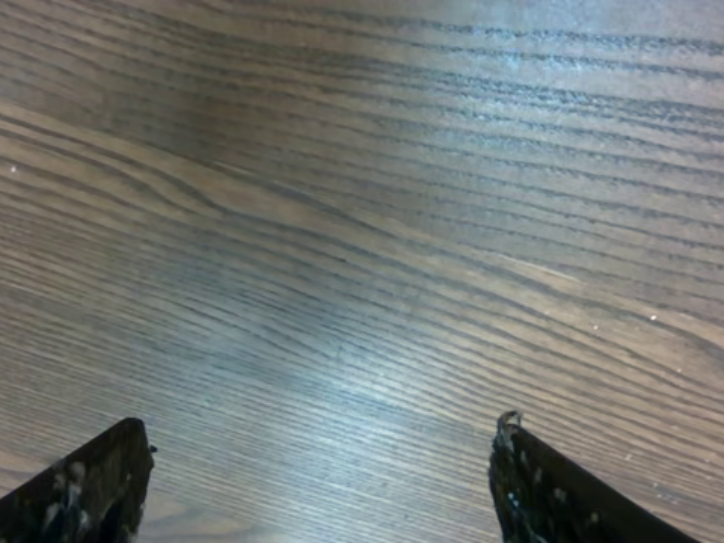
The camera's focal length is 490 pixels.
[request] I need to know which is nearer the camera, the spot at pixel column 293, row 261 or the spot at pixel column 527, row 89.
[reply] the spot at pixel column 527, row 89
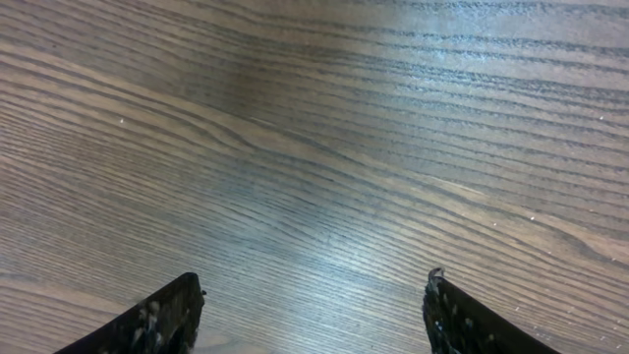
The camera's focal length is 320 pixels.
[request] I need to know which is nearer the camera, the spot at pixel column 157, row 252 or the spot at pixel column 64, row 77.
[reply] the spot at pixel column 64, row 77
